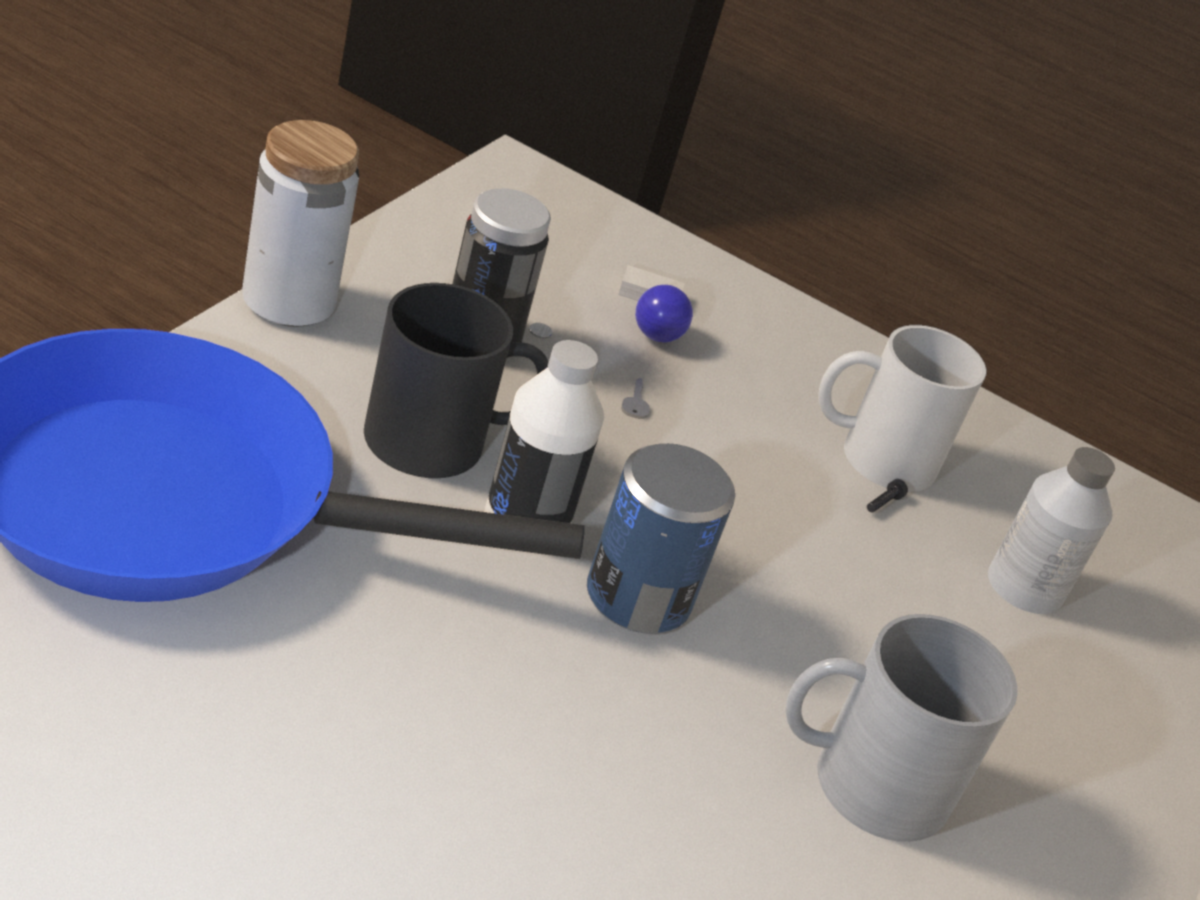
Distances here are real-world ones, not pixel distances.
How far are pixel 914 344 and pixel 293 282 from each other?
1.555 ft

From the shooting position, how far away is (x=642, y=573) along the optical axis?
1.106m

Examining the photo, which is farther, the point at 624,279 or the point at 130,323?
the point at 130,323

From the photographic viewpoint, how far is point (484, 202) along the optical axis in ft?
4.177

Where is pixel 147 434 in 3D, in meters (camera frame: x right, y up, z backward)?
(-0.306, 0.010, -1.168)

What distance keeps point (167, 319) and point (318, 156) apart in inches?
43.49

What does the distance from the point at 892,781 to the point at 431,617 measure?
1.007ft

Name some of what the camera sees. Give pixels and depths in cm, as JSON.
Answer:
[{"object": "pan", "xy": [185, 470], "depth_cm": 115.1}, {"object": "bottle", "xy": [549, 439], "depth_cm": 111.8}]

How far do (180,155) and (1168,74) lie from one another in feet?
7.290

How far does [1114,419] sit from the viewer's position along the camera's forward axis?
103.68 inches

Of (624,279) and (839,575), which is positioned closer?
(839,575)

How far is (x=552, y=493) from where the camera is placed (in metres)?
1.147

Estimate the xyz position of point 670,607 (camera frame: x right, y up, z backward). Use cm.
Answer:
(4.6, -10.3, -112.6)

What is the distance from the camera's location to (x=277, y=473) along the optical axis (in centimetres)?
116.9

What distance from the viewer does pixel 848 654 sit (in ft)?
3.858

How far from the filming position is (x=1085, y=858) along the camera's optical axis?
1085 millimetres

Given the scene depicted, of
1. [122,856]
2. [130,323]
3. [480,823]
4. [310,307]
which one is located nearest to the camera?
[122,856]

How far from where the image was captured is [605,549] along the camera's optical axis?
112.4 centimetres
